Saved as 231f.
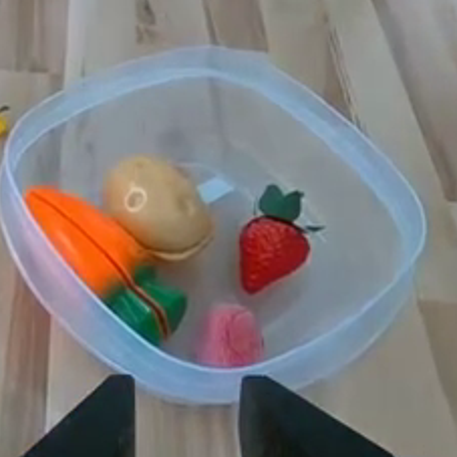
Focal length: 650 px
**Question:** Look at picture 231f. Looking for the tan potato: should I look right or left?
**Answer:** left

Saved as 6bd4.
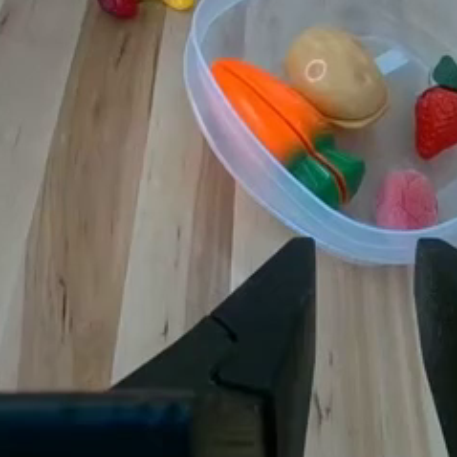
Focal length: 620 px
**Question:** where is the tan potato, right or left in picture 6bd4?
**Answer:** right

